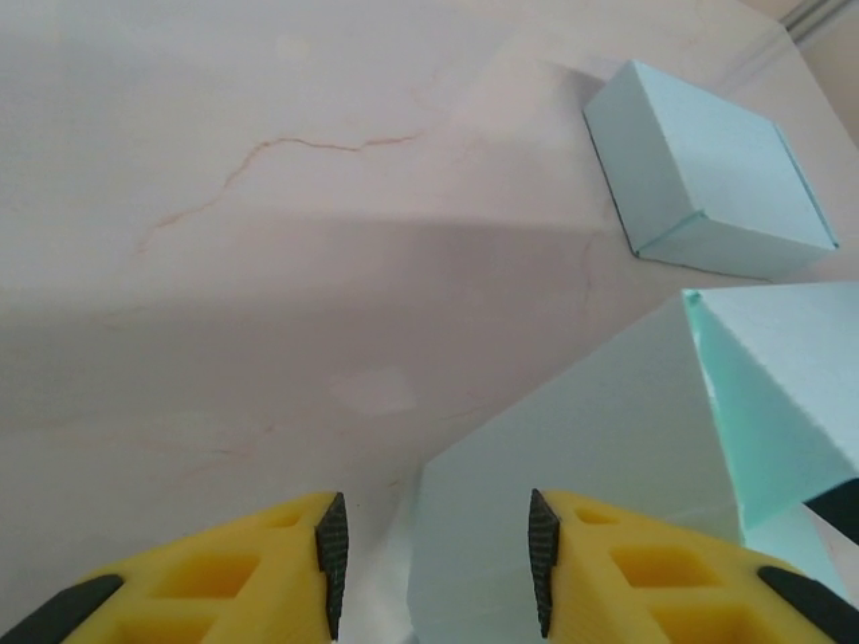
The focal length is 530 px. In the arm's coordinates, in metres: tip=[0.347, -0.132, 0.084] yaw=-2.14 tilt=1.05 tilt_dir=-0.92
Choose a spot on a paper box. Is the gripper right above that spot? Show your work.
Paper box: pixel (712, 191)
Spot straight below the gripper: (314, 552)
Error right in the image ≈ 0.178 m
Error up in the image ≈ 0.173 m
Image right, in the arm's axes = (cos(yaw), sin(yaw)) = (cos(-2.14), sin(-2.14)) = (-0.539, -0.842)
Image up, in the arm's axes = (-sin(yaw), cos(yaw)) = (0.842, -0.539)
Move = error right × image right + error up × image up = 0.178 × (-0.539, -0.842) + 0.173 × (0.842, -0.539) = (0.050, -0.243) m
Goal = tip + move = (0.347, -0.132) + (0.050, -0.243) = (0.397, -0.375) m
Length of the move = √(0.050² + (-0.243)²) = 0.248 m
Lined up (within 0.02 m)? 0.248 ≥ 0.02, so no
